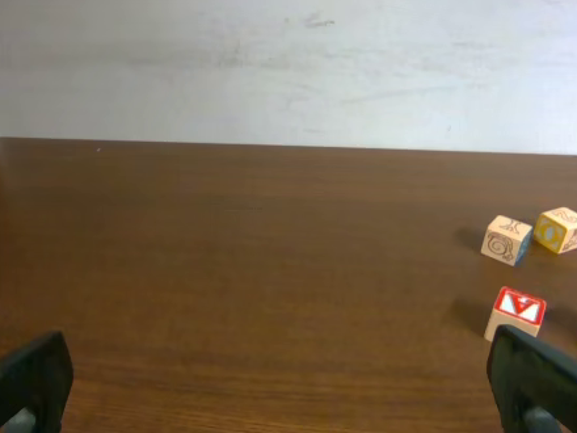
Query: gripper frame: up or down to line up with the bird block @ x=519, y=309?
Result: down
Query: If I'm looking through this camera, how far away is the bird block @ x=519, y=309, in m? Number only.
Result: 0.295
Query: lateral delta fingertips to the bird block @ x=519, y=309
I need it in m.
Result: right by 0.166
